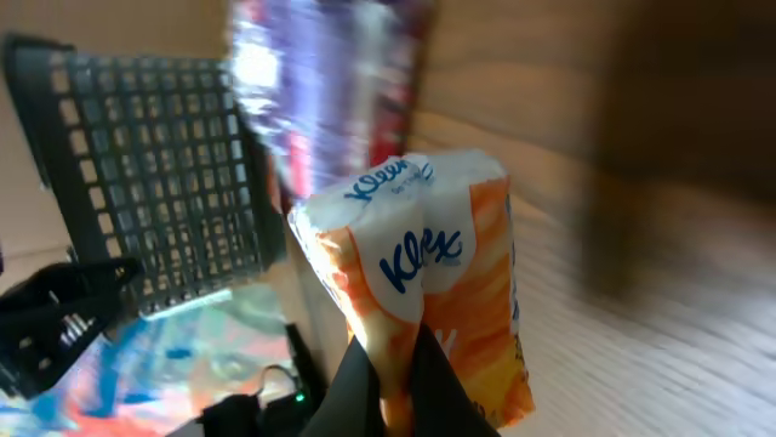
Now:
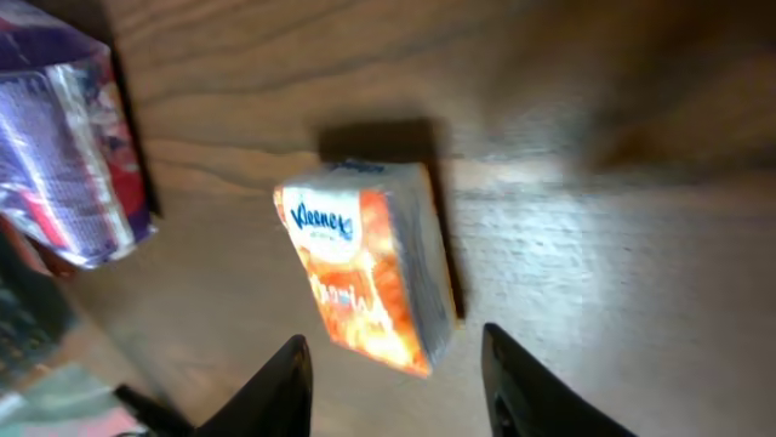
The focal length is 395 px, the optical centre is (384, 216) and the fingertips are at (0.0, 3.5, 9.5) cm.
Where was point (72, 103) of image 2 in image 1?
[370, 50]
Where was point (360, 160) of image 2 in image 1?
out of view
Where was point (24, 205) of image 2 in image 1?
[289, 147]
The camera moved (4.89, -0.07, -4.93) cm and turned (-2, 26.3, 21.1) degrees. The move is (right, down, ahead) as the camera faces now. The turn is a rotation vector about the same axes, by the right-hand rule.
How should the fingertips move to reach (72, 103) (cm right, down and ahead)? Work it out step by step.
Same point in image 1: (370, 50)
Lens distortion: small
Corrected for the turn = (370, 50) rotated by (2, -26.3, -21.1) degrees = (94, 59)
Parallax in y = 59 - 103 = -44 px
Pixels from centre = 59 - 216 = -157 px
Depth = (focal length * move down - pixels from centre * move ahead) / parallax = (395 * (-0.07) - (-157) * (-4.93)) / (-44) = (-27.65 - 774.01) / (-44) = -801.66 / (-44) = 18.2 cm
Right of the camera: about -14.6 cm
Down from the camera: about -5.3 cm
From the fingertips = (right, down, depth) - fingertips = (-14.6, -5.3, 18.2) - (0.0, 3.5, 9.5) = (-14.6, -8.8, 8.7) cm
Between the fingers? no
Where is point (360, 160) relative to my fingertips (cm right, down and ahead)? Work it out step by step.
Same point in image 1: out of view, so can't triangulate
Estimated depth: about 14.3 cm
Right of the camera = (x - centre x) * depth / focal length = (360 - 384) * 14.3 / 395 = -0.9 cm
Down from the camera = (y - centre y) * depth / focal length = (160 - 216) * 14.3 / 395 = -2.0 cm
From the fingertips = (right, down, depth) - fingertips = (-0.9, -2.0, 14.3) - (0.0, 3.5, 9.5) = (-0.9, -5.5, 4.8) cm
Between the fingers? no
